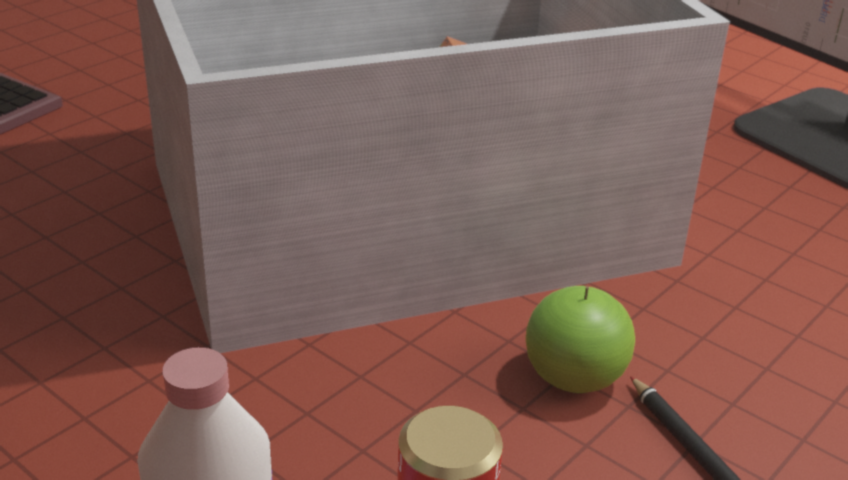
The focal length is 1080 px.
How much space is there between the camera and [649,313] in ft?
2.825

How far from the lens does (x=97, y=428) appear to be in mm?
732

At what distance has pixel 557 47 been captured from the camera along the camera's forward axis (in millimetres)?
759

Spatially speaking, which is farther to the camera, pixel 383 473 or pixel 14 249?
pixel 14 249

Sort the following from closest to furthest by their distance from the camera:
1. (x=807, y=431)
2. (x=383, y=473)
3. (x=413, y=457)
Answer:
(x=413, y=457)
(x=383, y=473)
(x=807, y=431)

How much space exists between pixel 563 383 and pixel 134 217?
426mm

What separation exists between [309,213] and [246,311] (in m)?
0.091

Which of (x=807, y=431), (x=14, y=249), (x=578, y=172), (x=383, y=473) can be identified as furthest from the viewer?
(x=14, y=249)

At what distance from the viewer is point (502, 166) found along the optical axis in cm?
79.9

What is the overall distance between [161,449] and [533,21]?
0.687 meters

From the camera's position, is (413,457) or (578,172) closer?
(413,457)

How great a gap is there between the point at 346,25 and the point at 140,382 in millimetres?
408

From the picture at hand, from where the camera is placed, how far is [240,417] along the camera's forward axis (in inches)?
20.83

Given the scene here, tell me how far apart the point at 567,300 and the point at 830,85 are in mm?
645

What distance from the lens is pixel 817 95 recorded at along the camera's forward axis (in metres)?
1.190

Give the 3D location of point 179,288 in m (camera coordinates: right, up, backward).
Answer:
(-0.197, -0.039, -0.869)

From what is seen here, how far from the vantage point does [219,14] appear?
96.4cm

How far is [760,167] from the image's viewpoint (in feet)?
3.507

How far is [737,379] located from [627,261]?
14.5cm

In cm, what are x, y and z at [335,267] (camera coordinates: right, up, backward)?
(-6.5, -2.0, -79.6)

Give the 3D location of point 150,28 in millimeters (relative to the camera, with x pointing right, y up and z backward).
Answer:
(-218, 169, -860)

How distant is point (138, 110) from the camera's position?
1.128 meters
